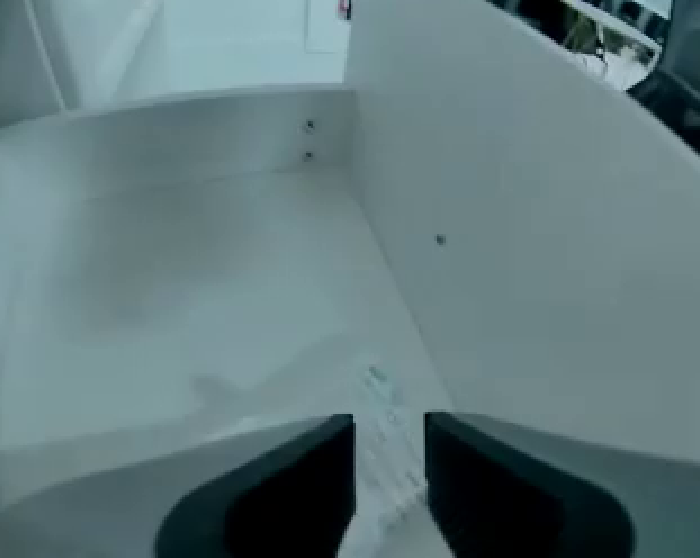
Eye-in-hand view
Q1. Please tell me the depth of the point at column 455, row 23 as seen from the camera.
A1. approx. 12.3 cm

Q2. What's the length of the vector from the point at column 428, row 547 to the point at column 635, row 264?
A2. approx. 18.0 cm

Q3. Estimate how far from the lens the point at column 232, row 266 is.
A3. approx. 24.3 cm

Q4. Can you measure the point at column 525, row 307 to the point at column 264, row 367?
A4. approx. 15.6 cm

